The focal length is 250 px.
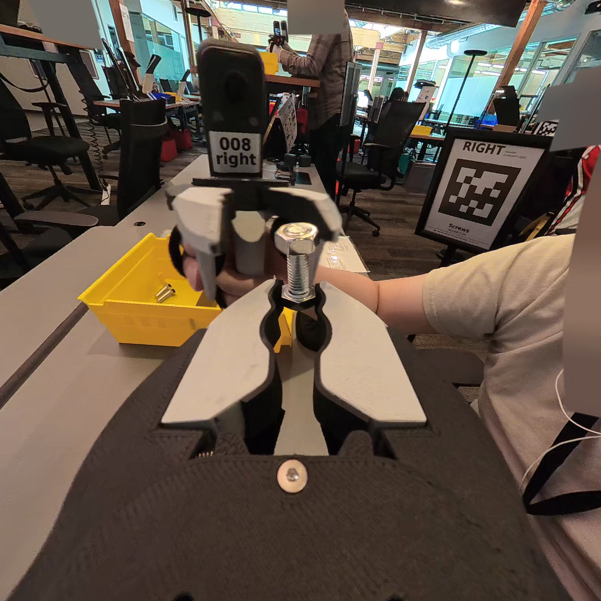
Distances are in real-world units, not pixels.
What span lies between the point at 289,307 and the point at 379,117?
434.8 centimetres

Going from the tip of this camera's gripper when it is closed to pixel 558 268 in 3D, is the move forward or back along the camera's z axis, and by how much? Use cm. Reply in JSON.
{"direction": "forward", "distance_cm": 13.6}

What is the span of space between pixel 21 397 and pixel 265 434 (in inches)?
12.77

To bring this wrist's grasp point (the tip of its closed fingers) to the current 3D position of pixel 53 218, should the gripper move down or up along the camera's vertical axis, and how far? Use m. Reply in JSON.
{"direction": "up", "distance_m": 0.282}

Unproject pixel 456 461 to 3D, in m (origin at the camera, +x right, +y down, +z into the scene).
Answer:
(0.035, 0.036, 0.056)

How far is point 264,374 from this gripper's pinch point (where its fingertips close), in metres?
0.076

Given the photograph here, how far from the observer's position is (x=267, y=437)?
32.1cm

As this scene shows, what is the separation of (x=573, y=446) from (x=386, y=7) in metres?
6.932

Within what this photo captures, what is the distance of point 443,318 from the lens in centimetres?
35.7

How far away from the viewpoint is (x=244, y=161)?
21.0cm

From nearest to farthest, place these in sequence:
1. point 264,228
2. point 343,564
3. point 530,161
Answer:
point 343,564 < point 264,228 < point 530,161

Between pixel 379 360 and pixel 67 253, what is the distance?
790mm

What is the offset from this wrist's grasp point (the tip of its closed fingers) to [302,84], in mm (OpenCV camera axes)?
(14, -1275, 1351)

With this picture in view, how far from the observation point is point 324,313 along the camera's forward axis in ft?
0.333

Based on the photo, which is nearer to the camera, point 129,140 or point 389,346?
point 389,346

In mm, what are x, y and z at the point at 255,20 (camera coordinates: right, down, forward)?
(-835, -5234, 4719)

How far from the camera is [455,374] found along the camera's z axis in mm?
565

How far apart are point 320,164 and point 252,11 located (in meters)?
5.220

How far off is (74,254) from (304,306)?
736mm

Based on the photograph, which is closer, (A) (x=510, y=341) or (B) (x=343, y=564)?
(B) (x=343, y=564)

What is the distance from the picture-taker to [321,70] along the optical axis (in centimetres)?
168.9

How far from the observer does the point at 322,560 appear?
0.040 meters

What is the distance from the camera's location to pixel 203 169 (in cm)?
141.4

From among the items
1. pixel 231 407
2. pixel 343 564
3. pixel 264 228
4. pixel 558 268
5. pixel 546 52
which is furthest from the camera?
pixel 546 52

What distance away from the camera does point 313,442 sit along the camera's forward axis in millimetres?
321

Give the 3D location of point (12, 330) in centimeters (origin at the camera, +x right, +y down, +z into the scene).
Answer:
(-47.2, 4.9, 41.4)
